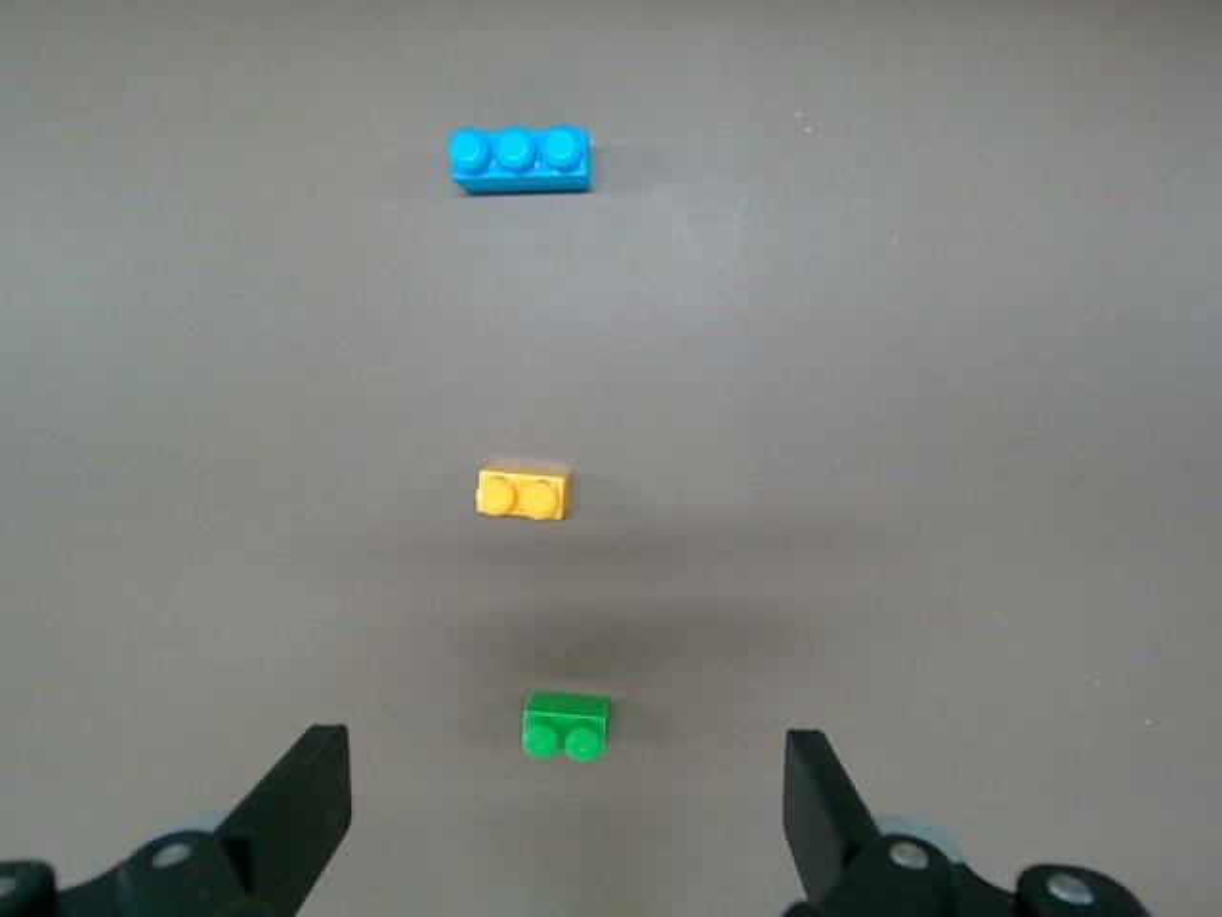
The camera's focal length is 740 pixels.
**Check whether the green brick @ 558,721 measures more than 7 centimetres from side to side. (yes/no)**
No

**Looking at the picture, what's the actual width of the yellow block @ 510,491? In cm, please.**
3.7 centimetres

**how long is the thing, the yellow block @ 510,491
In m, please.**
0.062 metres

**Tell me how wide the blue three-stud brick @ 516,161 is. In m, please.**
0.044 metres

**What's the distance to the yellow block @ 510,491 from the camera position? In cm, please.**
52.9 centimetres

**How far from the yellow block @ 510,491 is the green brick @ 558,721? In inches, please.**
7.1 inches

